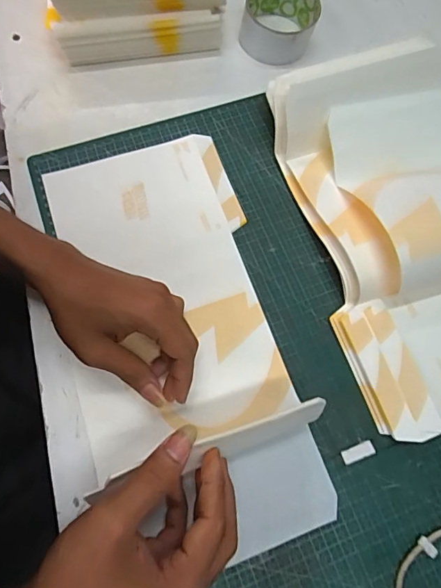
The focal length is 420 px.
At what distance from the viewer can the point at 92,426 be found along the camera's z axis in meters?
0.352

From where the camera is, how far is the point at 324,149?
41.9 cm

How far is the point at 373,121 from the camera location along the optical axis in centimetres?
41.6

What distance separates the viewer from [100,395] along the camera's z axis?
358mm

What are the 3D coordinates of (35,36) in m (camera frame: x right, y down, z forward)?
(-0.213, -0.298, 0.440)

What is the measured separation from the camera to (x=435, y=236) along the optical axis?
36.1 cm

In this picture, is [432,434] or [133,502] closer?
[133,502]

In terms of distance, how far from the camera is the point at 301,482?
0.367 m

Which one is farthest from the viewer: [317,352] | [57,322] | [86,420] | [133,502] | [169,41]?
[169,41]

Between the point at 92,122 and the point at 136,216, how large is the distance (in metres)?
0.120

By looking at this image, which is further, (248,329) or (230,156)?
(230,156)

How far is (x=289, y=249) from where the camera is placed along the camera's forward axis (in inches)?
16.18

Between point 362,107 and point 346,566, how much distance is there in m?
0.388

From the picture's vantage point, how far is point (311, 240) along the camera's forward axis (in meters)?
0.415

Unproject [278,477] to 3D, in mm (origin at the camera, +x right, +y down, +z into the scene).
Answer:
(44, 143, 365)

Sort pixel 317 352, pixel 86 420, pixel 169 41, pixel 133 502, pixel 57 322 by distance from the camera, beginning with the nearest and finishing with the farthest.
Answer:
pixel 133 502, pixel 57 322, pixel 86 420, pixel 317 352, pixel 169 41

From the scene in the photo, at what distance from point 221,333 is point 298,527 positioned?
158 millimetres

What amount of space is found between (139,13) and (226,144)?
164 mm

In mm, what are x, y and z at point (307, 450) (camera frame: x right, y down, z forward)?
(68, 123, 371)

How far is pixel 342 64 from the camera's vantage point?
0.385m

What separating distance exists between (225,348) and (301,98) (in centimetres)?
24.0

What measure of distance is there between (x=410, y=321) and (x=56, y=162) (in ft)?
1.187

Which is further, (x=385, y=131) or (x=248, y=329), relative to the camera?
(x=385, y=131)
